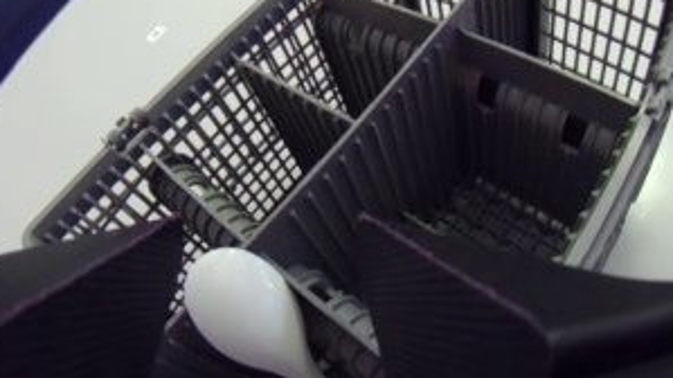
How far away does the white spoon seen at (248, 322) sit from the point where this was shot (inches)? 5.2
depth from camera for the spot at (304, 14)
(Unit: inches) 8.1
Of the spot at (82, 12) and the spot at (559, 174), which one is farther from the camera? spot at (82, 12)
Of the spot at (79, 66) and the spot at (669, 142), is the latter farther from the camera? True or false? false
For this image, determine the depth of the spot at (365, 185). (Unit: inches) 6.6
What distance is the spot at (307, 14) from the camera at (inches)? 8.2
